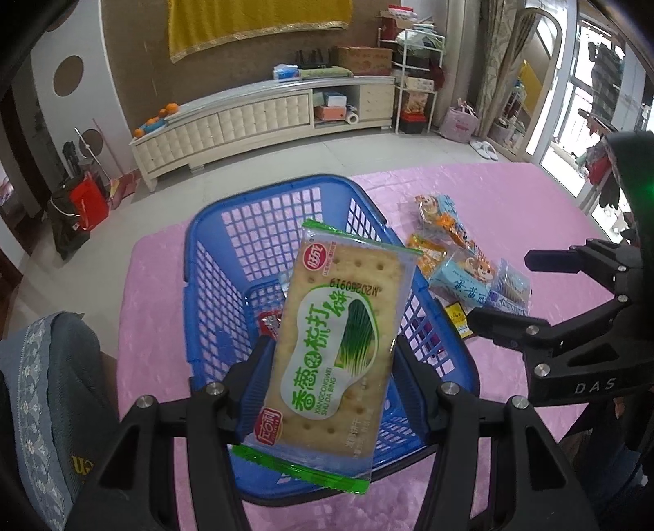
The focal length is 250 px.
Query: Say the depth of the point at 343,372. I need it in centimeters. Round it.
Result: I'd estimate 10 centimeters.
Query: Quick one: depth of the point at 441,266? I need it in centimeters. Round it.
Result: Estimated at 30 centimeters.
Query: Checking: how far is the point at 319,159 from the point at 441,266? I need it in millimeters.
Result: Roughly 1220 millimeters.
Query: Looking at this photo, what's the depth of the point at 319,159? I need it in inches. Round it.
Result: Maybe 52 inches.
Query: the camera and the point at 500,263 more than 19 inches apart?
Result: Nope.
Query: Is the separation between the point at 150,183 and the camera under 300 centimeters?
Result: Yep.
